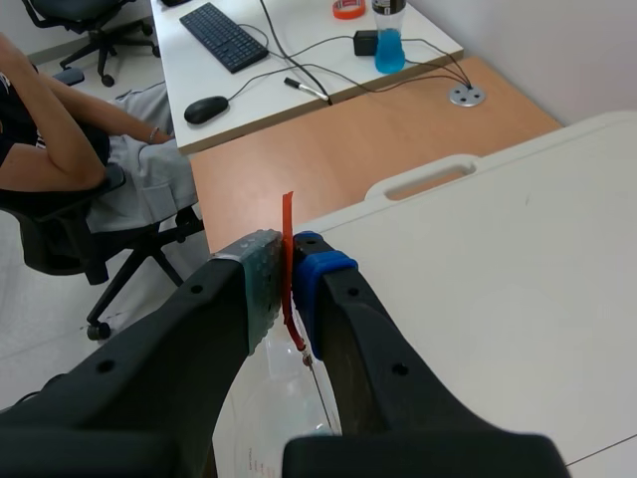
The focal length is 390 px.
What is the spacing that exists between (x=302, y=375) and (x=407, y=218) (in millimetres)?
182

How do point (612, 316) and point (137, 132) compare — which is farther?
point (137, 132)

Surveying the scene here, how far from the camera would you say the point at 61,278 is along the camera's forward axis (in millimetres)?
1612

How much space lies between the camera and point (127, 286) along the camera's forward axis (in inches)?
59.75

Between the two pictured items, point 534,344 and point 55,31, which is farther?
point 55,31

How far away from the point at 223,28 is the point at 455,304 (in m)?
1.059

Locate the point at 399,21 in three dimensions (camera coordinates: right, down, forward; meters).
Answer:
(0.156, -0.448, 0.803)

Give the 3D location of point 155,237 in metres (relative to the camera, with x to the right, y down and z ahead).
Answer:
(-0.603, 0.002, 1.387)

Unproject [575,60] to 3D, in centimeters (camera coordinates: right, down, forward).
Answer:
(42.3, -29.8, 64.7)

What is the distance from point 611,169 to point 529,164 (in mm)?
77

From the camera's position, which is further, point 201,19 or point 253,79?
point 201,19

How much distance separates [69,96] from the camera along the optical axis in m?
1.018

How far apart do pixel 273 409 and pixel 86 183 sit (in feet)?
2.622

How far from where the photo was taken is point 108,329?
1408mm

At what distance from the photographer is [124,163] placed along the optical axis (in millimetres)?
1022

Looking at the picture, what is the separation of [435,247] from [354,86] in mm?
604

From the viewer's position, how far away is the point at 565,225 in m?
0.361

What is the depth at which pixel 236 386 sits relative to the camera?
0.319 meters

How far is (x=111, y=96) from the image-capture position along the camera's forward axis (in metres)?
2.315

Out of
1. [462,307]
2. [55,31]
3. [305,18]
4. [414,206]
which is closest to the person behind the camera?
[462,307]

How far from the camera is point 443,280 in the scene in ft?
1.145

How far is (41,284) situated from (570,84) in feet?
6.334

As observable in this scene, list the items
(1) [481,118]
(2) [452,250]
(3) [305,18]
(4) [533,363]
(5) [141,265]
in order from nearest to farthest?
(4) [533,363] → (2) [452,250] → (1) [481,118] → (3) [305,18] → (5) [141,265]
